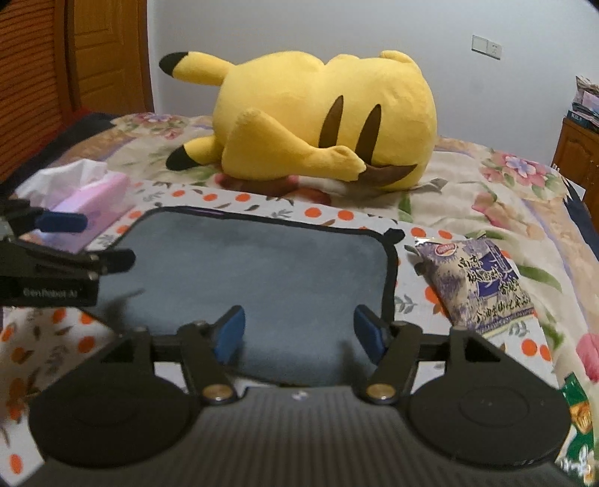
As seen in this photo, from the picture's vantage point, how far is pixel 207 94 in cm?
147.7

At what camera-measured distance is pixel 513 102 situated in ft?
3.36

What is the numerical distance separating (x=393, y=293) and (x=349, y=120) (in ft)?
0.88

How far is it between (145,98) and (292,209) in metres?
1.77

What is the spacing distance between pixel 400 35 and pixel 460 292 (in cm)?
141.3

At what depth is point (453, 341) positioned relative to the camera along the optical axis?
7.6 cm

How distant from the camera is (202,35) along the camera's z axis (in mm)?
1234

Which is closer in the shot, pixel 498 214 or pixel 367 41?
pixel 498 214

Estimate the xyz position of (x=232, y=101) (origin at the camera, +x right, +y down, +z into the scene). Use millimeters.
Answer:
(-112, -234, 396)

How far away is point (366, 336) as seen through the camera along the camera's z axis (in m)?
0.11

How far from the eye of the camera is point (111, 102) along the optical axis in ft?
3.91

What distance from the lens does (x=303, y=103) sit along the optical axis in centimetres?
38.6

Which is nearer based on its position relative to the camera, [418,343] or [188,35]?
[418,343]

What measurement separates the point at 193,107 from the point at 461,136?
5.374 feet

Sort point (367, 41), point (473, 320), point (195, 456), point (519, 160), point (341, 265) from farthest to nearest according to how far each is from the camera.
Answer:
point (367, 41), point (519, 160), point (341, 265), point (473, 320), point (195, 456)

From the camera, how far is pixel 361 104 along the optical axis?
36.6cm

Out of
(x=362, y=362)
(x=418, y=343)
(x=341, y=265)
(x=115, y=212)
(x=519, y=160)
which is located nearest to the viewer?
(x=418, y=343)

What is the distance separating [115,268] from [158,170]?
0.43 m

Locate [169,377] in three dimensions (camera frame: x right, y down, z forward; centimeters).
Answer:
(-9.3, 9.3, 16.4)

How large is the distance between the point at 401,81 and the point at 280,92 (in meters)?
0.18

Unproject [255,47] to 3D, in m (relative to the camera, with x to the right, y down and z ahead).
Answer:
(-0.256, -1.113, 1.244)

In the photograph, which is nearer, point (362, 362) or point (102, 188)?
point (362, 362)

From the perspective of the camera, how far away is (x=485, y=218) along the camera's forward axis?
406 mm
